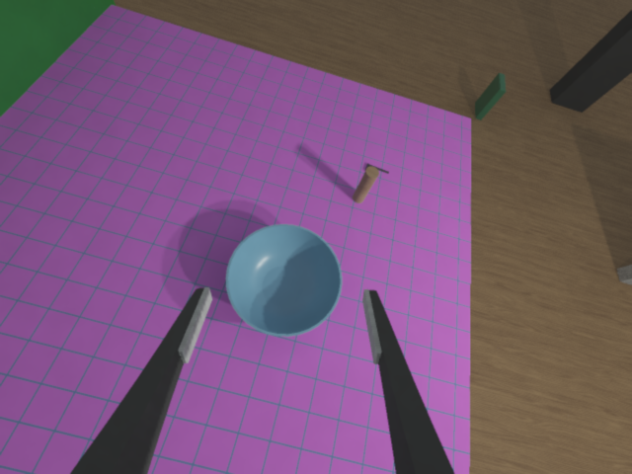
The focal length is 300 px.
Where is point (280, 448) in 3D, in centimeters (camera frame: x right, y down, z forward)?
(-4.4, 26.7, 37.5)

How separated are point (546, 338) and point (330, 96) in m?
1.376

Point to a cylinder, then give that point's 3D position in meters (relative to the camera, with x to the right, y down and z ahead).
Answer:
(365, 185), at (0.082, -0.086, 0.492)

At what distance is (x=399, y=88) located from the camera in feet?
5.891

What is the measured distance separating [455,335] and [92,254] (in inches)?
22.20

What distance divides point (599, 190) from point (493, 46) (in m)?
1.235

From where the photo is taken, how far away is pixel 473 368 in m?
1.181

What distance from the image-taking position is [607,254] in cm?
153.5

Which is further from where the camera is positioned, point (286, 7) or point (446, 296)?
point (286, 7)

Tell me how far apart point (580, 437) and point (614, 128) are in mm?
1974

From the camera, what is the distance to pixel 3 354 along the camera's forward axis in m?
0.368

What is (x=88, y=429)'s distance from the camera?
352 mm

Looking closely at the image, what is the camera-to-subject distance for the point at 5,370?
362 millimetres

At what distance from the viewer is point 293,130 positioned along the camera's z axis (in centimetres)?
58.9

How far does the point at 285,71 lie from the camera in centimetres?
65.4

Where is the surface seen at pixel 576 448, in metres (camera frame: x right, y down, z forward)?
(0.980, 0.798, 1.122)

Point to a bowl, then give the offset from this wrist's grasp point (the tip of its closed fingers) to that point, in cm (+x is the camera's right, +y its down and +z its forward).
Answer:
(283, 279), offset (-3.7, 4.2, 33.1)

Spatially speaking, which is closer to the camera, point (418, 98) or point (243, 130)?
point (243, 130)

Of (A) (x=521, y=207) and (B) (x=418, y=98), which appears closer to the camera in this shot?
(A) (x=521, y=207)
